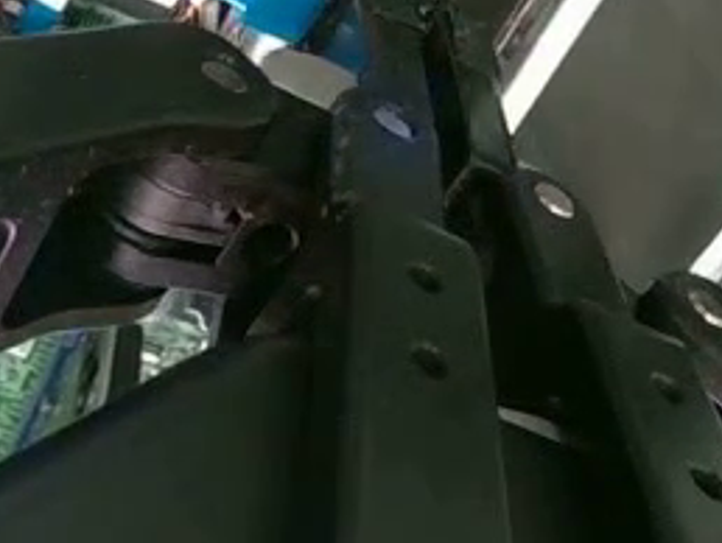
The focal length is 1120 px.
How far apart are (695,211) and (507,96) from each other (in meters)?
0.049

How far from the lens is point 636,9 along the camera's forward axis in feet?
0.896

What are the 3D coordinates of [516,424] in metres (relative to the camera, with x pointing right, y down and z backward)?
(0.013, 0.012, -0.095)

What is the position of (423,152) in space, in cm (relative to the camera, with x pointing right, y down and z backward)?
(0.7, -1.3, -11.6)

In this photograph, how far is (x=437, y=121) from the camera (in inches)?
5.49

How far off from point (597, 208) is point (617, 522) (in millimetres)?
177

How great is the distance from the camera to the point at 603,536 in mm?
86

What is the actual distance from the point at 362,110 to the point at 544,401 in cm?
3.5

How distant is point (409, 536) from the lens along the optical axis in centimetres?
6.9

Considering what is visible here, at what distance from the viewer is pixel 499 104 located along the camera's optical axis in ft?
0.464

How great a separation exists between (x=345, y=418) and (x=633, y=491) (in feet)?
0.079

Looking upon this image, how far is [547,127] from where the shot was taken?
30.3cm

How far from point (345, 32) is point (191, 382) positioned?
2.82 inches

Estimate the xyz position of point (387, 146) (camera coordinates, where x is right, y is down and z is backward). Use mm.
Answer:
(3, -13, -113)

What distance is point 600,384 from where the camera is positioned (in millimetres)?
94

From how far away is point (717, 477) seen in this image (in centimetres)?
8.8

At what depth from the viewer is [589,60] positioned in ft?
0.955

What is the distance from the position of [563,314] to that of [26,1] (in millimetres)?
199
